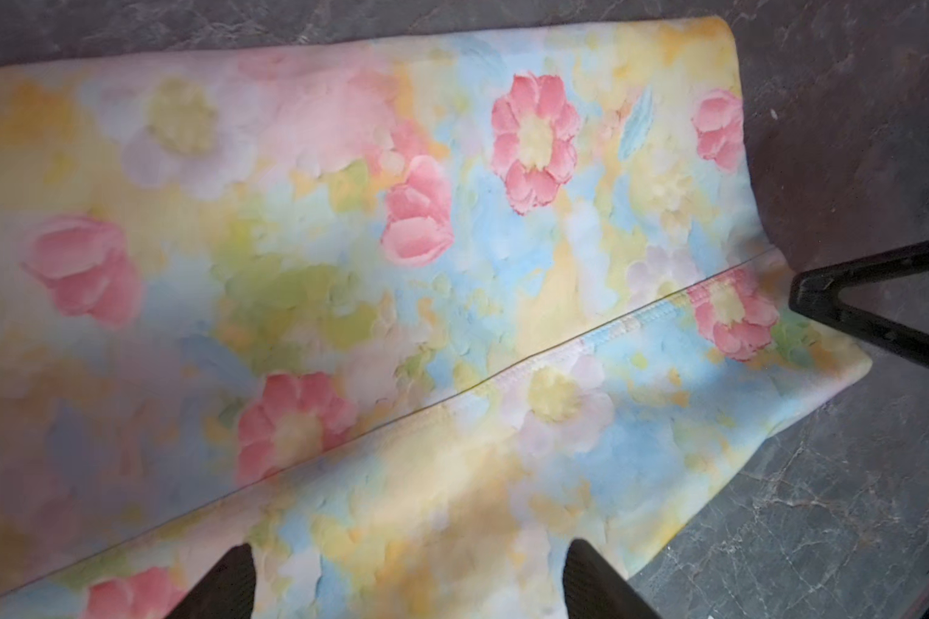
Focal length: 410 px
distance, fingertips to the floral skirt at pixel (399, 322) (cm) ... 8.5
